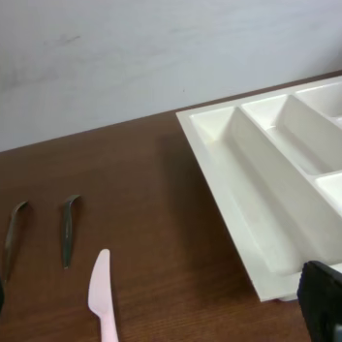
I want to know how far the pale plastic knife seen at (102, 298) is from the camera.
A: 0.136 meters B: 0.287 meters C: 0.605 meters
=> B
How far do I need to slide sideways to line up with the pale plastic knife seen at (102, 298)?
A: 0.046 meters left B: 0.046 meters right
=> A
Figure out if the end effector must move up or down in its own image frame to point at the pale plastic knife seen at (102, 298).
A: down B: up
=> A
